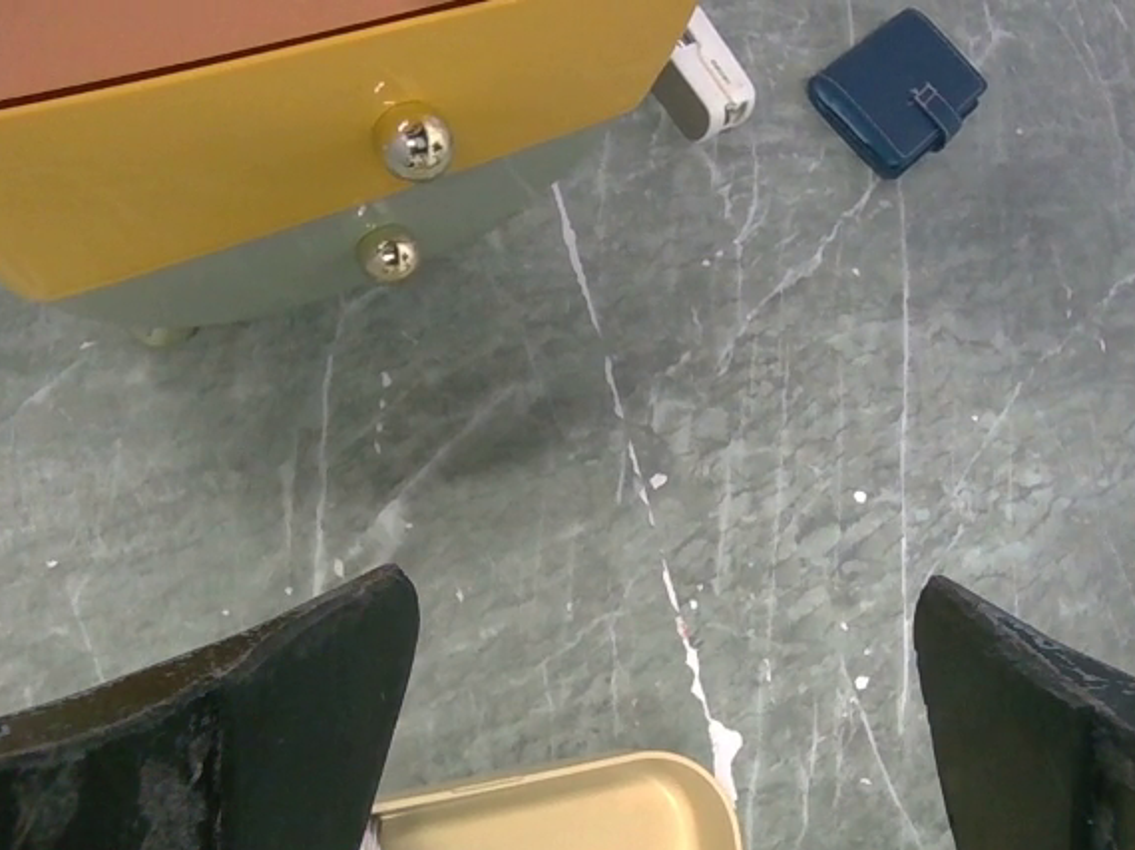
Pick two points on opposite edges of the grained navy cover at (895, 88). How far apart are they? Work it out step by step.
Actual size ≈ 7.7 cm
Edge pixels: (857, 46), (946, 143)
Size in the image = √((946 − 857)² + (143 − 46)²) = 132 px
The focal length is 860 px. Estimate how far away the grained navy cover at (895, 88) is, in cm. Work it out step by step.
Depth = focal length × actual size ÷ size in the image = 860 × 7.7 ÷ 132 = 50.2 cm
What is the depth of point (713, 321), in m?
0.44
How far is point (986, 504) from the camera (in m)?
0.48
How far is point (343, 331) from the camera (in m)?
0.36
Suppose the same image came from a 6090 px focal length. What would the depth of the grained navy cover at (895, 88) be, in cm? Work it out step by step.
Depth = focal length × actual size ÷ size in the image = 6090 × 7.7 ÷ 132 = 355.2 cm
